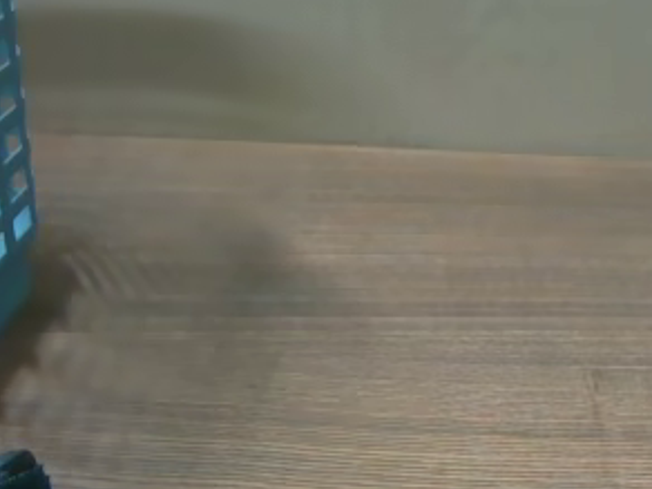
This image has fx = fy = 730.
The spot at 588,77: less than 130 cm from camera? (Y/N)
Y
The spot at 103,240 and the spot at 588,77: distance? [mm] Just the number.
389
